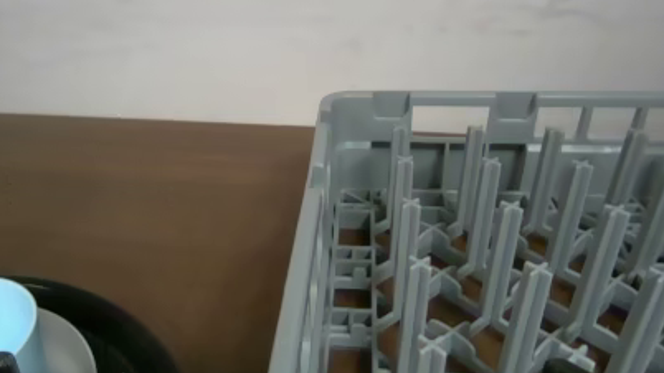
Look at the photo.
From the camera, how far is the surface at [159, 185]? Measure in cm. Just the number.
51.5
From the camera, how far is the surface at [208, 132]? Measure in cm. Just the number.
62.5
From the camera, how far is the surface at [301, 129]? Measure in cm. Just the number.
63.3
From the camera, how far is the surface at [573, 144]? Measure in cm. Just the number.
44.1
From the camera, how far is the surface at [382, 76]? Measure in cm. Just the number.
60.0
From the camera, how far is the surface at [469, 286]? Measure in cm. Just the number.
38.2
